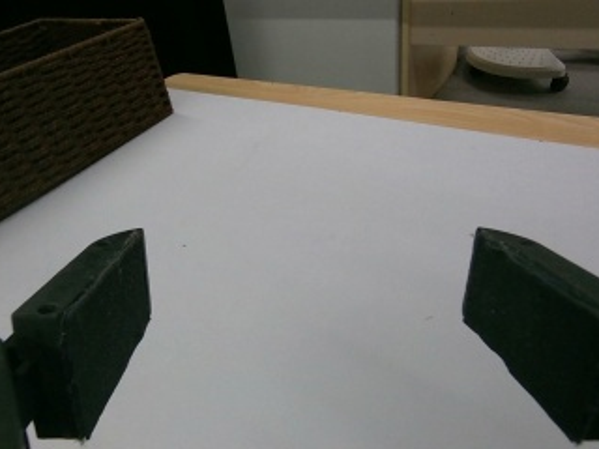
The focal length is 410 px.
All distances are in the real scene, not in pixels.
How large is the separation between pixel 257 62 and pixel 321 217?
158.6 cm

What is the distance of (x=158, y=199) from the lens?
1.251ft

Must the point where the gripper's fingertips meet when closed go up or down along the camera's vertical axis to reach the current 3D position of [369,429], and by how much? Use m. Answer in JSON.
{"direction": "down", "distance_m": 0.091}

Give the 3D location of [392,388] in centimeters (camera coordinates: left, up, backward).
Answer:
(-4.8, -8.5, -21.4)

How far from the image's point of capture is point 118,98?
0.458m

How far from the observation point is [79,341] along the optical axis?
0.217 ft

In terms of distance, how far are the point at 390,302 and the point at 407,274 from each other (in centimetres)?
2.6

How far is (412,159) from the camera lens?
1.221ft

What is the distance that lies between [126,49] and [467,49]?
1.677 m

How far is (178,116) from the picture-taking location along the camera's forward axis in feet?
1.714

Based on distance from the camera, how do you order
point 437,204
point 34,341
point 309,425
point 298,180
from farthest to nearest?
point 298,180 > point 437,204 > point 309,425 > point 34,341

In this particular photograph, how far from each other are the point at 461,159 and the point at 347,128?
12.4 cm

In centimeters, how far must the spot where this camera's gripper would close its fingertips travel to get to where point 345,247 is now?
18.8

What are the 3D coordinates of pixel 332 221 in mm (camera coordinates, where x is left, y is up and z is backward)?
(-25, 2, -321)

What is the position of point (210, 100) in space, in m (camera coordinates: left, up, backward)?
(0.123, 0.171, -0.551)

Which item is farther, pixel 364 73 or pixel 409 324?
pixel 364 73

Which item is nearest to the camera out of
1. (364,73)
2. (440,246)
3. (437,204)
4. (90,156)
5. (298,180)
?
(440,246)

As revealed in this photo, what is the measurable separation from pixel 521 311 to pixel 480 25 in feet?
4.704

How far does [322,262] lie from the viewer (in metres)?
0.288

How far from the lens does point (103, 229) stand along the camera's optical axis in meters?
0.357

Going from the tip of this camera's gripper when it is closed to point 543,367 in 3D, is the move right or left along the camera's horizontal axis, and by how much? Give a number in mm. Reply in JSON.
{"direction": "right", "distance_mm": 46}

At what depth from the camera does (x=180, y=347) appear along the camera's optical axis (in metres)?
0.249

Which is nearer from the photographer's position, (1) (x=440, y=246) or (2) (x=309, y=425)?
(2) (x=309, y=425)

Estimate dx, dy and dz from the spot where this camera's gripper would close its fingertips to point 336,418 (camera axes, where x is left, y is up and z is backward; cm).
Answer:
(-1.7, -8.9, -9.3)

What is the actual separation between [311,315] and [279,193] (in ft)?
0.447

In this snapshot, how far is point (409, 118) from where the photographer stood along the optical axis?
46.2 centimetres

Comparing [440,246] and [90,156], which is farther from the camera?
[90,156]
